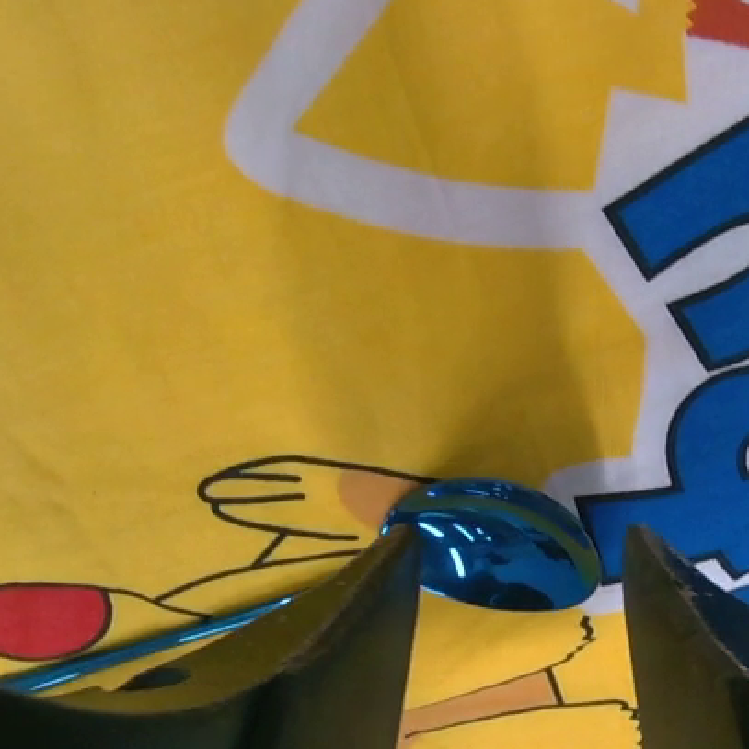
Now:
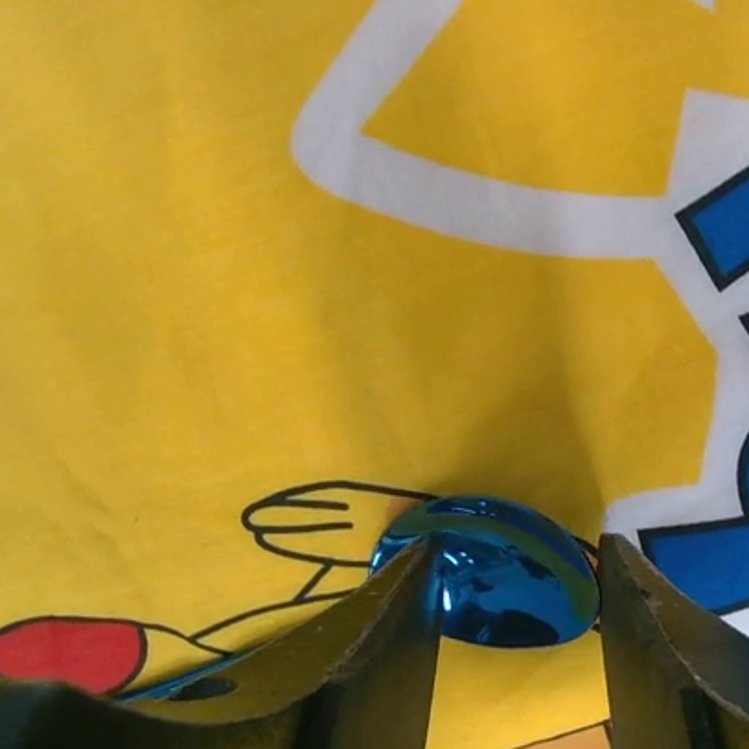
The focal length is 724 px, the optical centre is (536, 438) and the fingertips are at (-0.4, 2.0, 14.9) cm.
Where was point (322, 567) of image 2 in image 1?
[278, 536]
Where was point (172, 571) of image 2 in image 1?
[132, 540]
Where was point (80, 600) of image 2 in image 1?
[43, 568]
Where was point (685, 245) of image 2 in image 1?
[613, 238]
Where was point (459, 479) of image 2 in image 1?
[406, 453]
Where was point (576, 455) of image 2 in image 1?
[515, 430]
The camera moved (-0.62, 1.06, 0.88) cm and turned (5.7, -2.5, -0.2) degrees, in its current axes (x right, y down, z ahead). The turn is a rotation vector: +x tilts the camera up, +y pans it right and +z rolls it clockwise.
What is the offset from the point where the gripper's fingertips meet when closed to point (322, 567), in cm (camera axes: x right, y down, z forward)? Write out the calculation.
Match in image 1: (278, 536)
Lens distortion: small
Corrected for the turn = (278, 536) rotated by (-5.7, 2.5, 0.2) degrees = (308, 608)
Parallax in y = 608 − 567 = 41 px
Pixels from centre = 608 − 438 = 170 px
Depth = (focal length × move down − pixels from centre × move ahead) / parallax = (724 × 1.06 − 170 × 0.88) / 41 = (767.44 − 149.6) / 41 = 617.84 / 41 = 15.1 cm
Right of the camera = (x − centre x) × depth / focal length = (322 − 536) × 15.1 / 724 = -4.5 cm
Down from the camera = (y − centre y) × depth / focal length = (567 − 438) × 15.1 / 724 = 2.7 cm
From the fingertips = (right, down, depth) − fingertips = (-4.5, 2.7, 15.1) − (-0.4, 2.0, 14.9) = (-4.1, 0.7, 0.2) cm
Between the fingers? maybe
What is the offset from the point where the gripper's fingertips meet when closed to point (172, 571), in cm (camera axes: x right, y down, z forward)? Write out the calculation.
Match in image 1: (132, 540)
Lens distortion: small
Corrected for the turn = (132, 540) rotated by (-5.7, 2.5, 0.2) degrees = (165, 610)
Parallax in y = 610 − 571 = 39 px
Pixels from centre = 610 − 438 = 172 px
Depth = (focal length × move down − pixels from centre × move ahead) / parallax = (724 × 1.06 − 172 × 0.88) / 39 = (767.44 − 151.36) / 39 = 616.08 / 39 = 15.8 cm
Right of the camera ≈ -8.1 cm
Down from the camera ≈ 2.9 cm
From the fingertips = (right, down, depth) − fingertips = (-8.1, 2.9, 15.8) − (-0.4, 2.0, 14.9) = (-7.7, 0.9, 0.9) cm
Between the fingers? no
